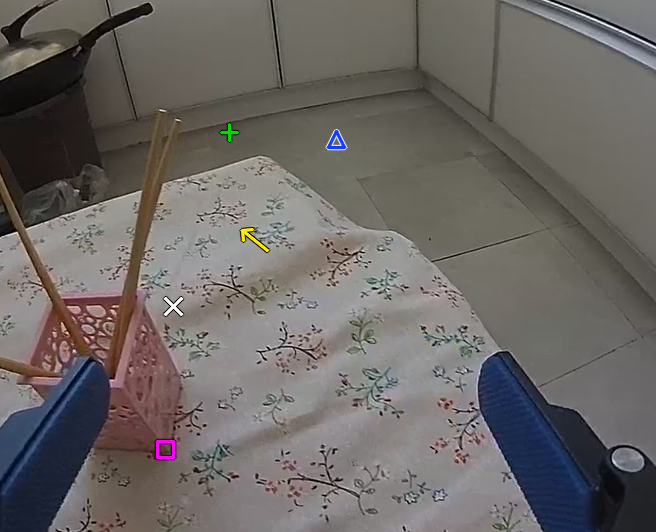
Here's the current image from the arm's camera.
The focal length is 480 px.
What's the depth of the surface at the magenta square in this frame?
Around 12 inches.
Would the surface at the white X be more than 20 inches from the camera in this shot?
No.
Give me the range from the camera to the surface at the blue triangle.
Around 47 inches.
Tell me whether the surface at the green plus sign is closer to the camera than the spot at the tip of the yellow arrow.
No.
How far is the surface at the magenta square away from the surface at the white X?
Around 5 inches.
